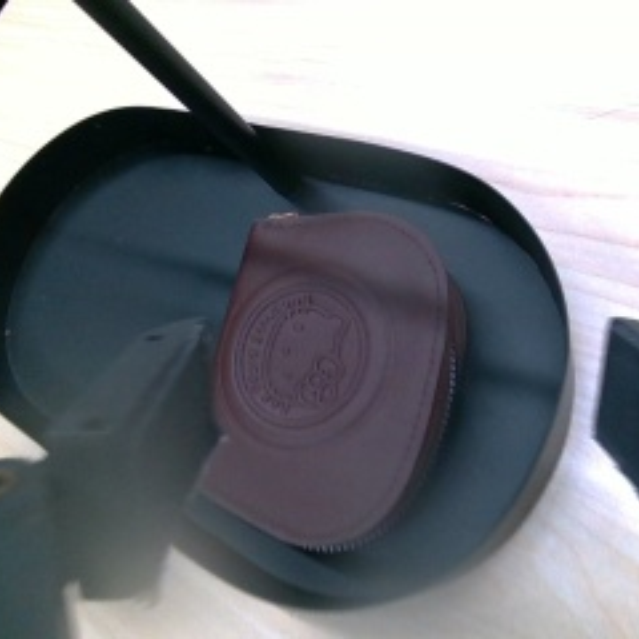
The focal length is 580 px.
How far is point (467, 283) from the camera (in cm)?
20.5
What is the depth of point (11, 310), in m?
0.31
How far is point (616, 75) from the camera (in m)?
0.22
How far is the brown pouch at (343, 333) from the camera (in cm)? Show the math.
True span ≈ 10.8 cm
Edge pixels: (295, 542), (372, 213)
Apparent span = sqrt((372 - 295)^2 + (542 - 213)^2) = 338 px
Depth = focal length * true span / apparent span = 580 * 10.8 / 338 = 18.5 cm
